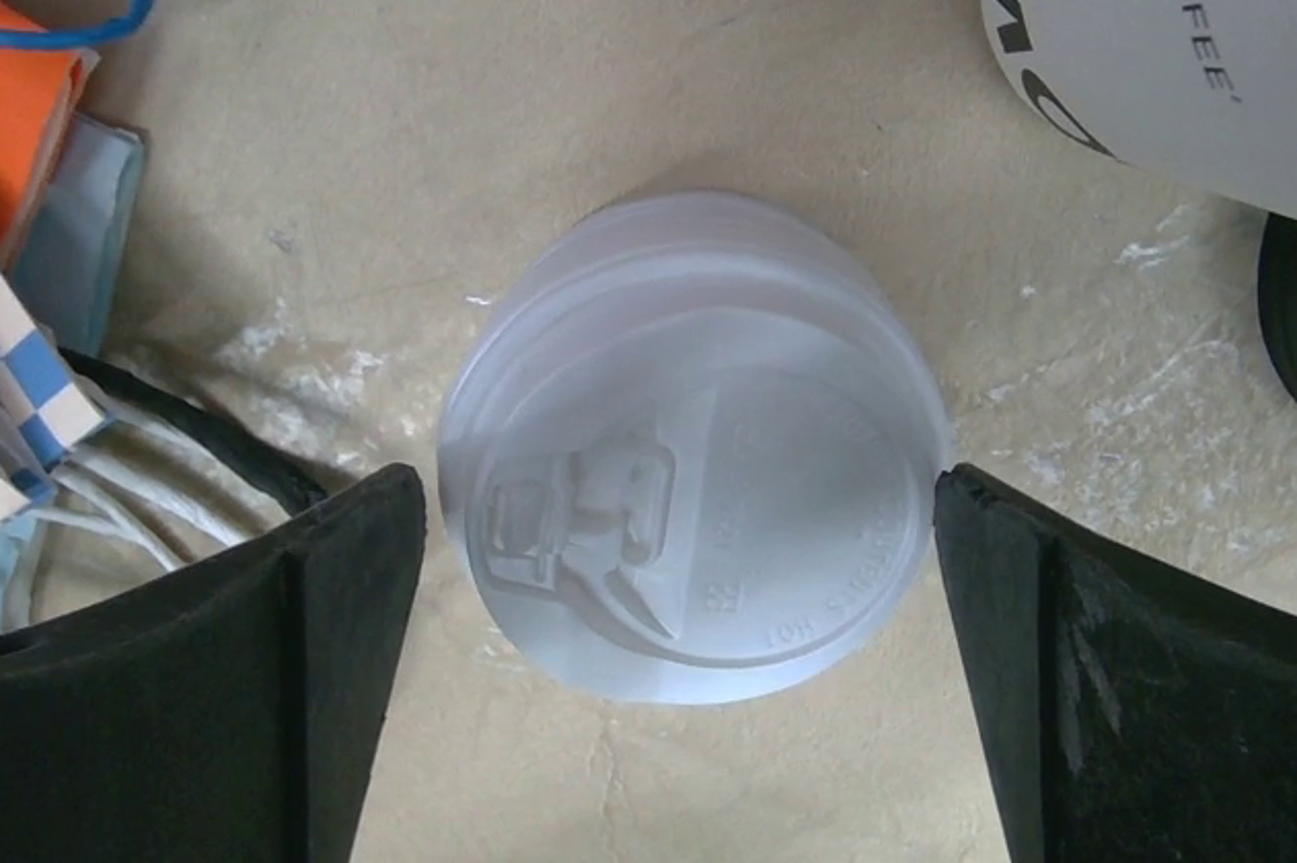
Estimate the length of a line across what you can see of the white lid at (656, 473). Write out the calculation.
Real span ~ 7.9 cm
Opposite edges: (477, 581), (902, 326)
Span in the image = sqrt((902 - 477)**2 + (581 - 326)**2) = 496 px
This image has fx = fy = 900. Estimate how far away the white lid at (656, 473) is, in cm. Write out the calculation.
Distance = focal length * real span / span in the image = 900 * 7.9 / 496 = 14.3 cm
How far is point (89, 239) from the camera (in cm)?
18.4
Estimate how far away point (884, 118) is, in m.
0.17
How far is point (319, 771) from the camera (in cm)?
10.6
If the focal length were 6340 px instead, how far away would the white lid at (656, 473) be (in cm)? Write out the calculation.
Distance = focal length * real span / span in the image = 6340 * 7.9 / 496 = 101.0 cm
